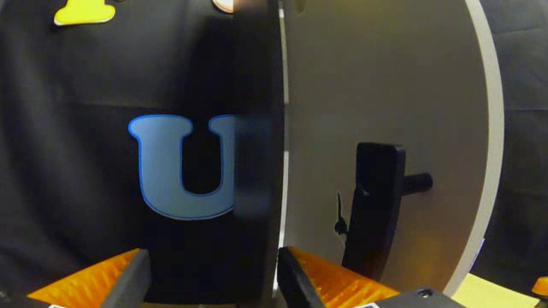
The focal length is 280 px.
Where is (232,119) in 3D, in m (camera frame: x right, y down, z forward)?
(-0.103, -0.096, 0.665)

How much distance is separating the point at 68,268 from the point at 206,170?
49.3 centimetres

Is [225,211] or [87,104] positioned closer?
[87,104]

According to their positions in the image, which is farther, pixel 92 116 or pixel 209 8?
pixel 209 8

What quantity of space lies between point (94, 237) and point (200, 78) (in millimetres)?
541

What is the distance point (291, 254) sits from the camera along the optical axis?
0.485 ft

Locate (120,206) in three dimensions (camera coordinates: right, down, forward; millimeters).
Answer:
(-362, 156, 579)

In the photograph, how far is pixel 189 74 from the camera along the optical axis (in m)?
0.63

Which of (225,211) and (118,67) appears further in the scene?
(225,211)

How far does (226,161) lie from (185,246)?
0.28 m

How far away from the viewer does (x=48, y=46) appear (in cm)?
46.3

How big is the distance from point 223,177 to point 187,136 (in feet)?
0.49

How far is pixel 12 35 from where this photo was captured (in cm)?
39.9

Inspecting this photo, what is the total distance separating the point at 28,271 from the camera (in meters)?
0.44

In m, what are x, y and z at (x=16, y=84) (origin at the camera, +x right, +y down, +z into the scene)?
(-0.624, -0.182, 0.426)

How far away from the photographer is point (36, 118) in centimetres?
46.5

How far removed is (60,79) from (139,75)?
211mm

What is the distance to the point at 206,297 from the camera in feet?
2.26

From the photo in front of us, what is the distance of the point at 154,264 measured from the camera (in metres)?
0.62

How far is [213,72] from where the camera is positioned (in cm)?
65.2

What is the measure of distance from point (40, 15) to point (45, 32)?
0.241 feet
